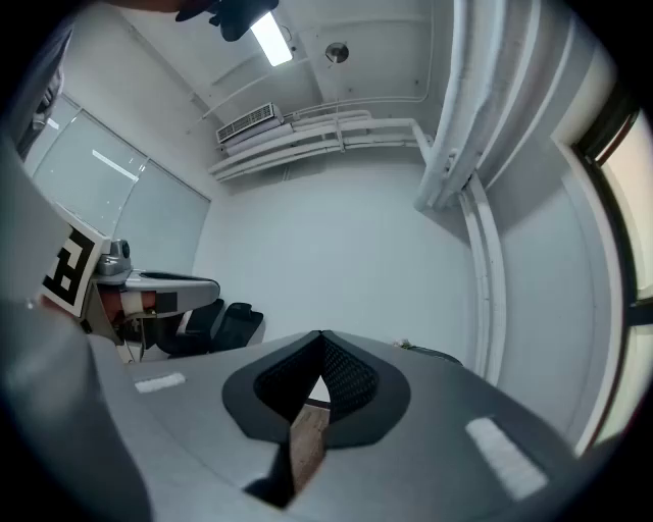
Input: Point [293, 299] vs point [398, 295], which is nearer the lens?
[a] point [398, 295]
[b] point [293, 299]
Output: a
Input: Between point [218, 195] and point [324, 310], what's closest to the camera?
[a] point [324, 310]
[b] point [218, 195]
Output: a
Input: the camera and point [264, 331] less than 3 meters apart?
[a] No
[b] Yes
Output: b
Input: Distance of point [245, 337] from the lens?
[a] 4.47 meters
[b] 2.36 meters
[c] 1.25 meters
Output: c
Input: Between point [324, 310] and point [218, 195], what's the distance?
[a] 1.39 meters
[b] 2.25 meters
Output: b
Input: From the camera, how far is point [387, 237]?
[a] 1.36 meters
[b] 2.95 meters
Output: a
